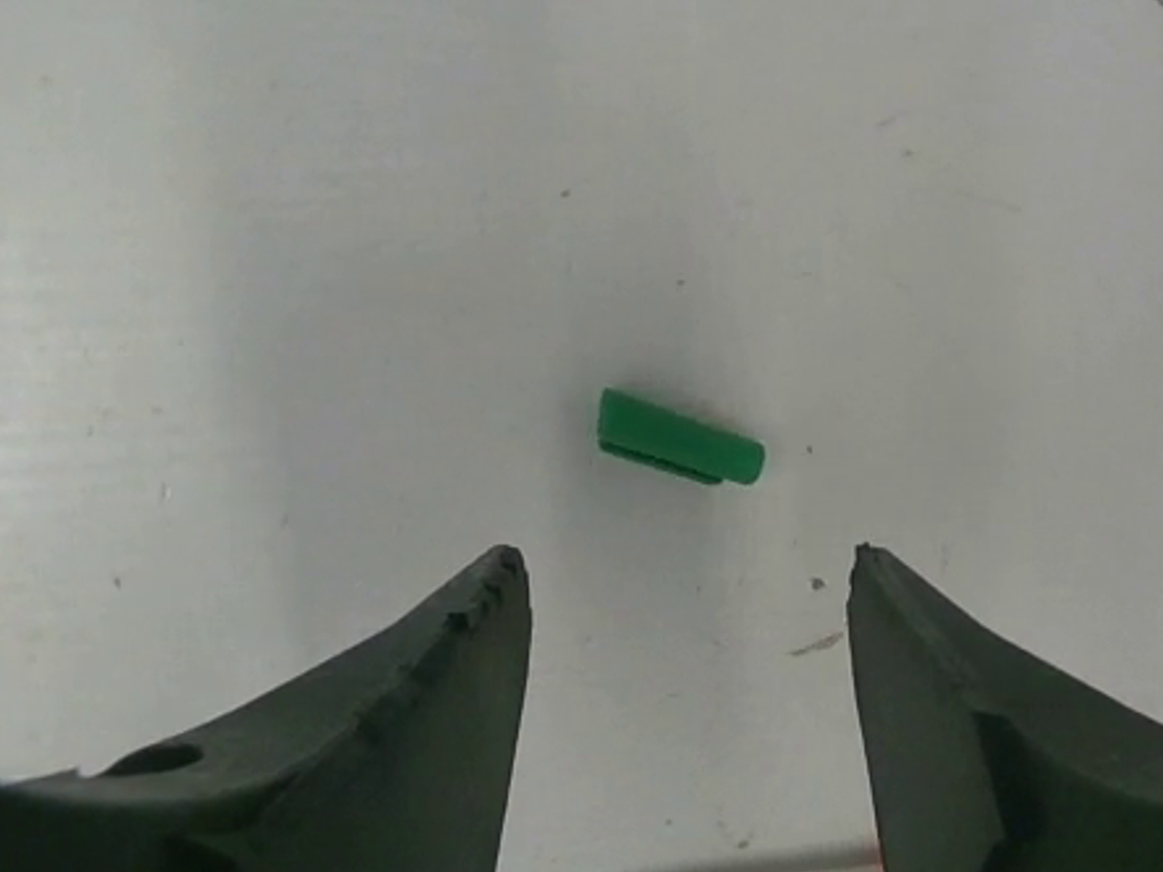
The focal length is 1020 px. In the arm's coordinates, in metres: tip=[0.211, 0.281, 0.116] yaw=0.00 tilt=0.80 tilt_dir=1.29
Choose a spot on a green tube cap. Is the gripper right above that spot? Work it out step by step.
Green tube cap: at (640, 433)
Where the gripper would land: (583, 474)
Error right in the image ≈ 0.011 m
Error up in the image ≈ 0.011 m
Image right, in the arm's axes = (cos(yaw), sin(yaw)) = (cos(0.00), sin(0.00)) = (1.000, 0.000)
Image up, in the arm's axes = (-sin(yaw), cos(yaw)) = (0.000, 1.000)
Move = error right × image right + error up × image up = 0.011 × (1.000, 0.000) + 0.011 × (0.000, 1.000) = (0.011, 0.011) m
Target = tip + move = (0.211, 0.281) + (0.011, 0.011) = (0.222, 0.292) m
Length of the move = √(0.011² + 0.011²) = 0.016 m
Lined up (within 0.02 m)? 0.016 < 0.02, so yes
